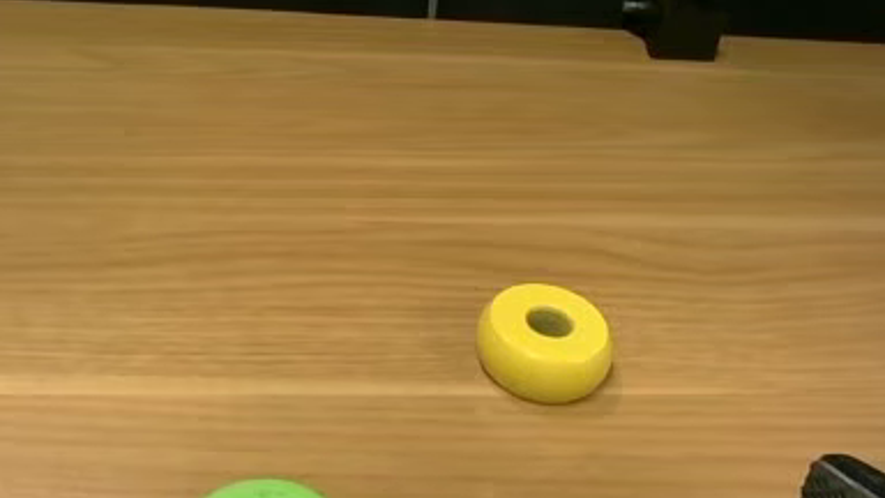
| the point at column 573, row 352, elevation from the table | 1.9cm |
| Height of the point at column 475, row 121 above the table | 0.0cm |
